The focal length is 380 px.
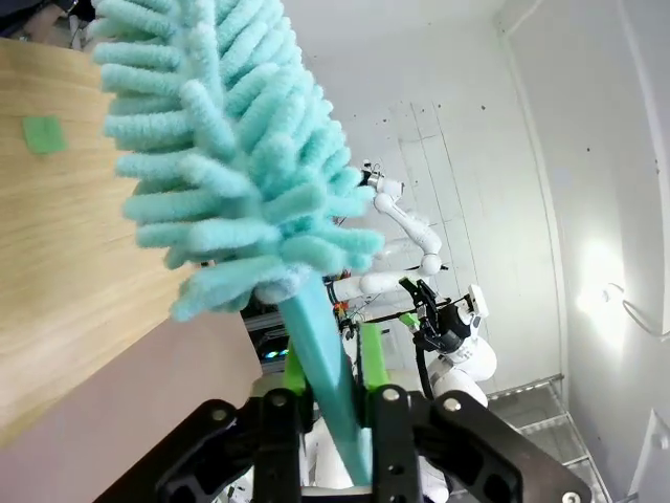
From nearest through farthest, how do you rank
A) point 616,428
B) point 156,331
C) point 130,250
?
point 130,250
point 156,331
point 616,428

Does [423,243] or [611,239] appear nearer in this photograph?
[423,243]

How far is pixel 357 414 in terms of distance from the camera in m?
0.119

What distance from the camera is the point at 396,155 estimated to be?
3217 millimetres

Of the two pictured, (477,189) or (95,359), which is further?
(477,189)

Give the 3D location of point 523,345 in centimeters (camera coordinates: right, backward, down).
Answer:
(195.9, -357.7, 92.2)

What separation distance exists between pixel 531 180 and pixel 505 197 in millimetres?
299

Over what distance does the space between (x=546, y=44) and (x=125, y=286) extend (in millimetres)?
3132

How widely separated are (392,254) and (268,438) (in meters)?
2.515

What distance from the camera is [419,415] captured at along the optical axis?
0.324 ft

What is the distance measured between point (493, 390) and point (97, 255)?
4.324 meters

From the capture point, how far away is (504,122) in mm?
2986

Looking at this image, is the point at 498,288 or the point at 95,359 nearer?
the point at 95,359

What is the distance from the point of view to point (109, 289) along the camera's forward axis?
0.189 metres

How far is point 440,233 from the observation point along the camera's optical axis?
11.022 feet

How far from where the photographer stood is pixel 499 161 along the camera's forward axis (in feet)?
10.139

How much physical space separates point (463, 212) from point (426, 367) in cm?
269.6

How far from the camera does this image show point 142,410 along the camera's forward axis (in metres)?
0.566

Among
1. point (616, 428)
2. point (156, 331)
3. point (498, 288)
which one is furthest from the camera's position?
point (498, 288)

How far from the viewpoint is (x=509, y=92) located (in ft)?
9.531

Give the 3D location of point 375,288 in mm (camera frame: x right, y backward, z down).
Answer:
(193, -1879, 157)

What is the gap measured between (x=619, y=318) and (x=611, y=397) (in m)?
0.808

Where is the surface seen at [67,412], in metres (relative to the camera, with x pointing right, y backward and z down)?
(-0.383, -0.413, 0.221)
